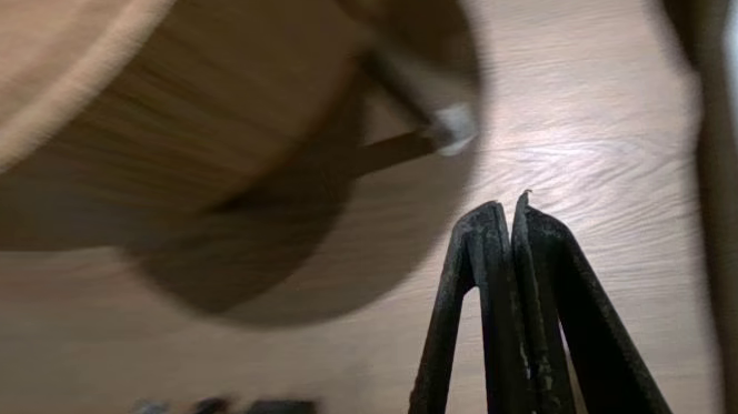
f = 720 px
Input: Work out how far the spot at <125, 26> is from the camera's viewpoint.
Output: Around 23 cm.
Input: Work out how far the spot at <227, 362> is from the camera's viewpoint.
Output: Around 85 cm.
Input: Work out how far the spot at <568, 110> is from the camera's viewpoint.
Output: Around 77 cm.
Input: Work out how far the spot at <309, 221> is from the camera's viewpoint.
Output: Around 84 cm.
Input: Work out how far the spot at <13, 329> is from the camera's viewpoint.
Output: Around 94 cm.
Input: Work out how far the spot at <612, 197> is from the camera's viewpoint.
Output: Around 75 cm.
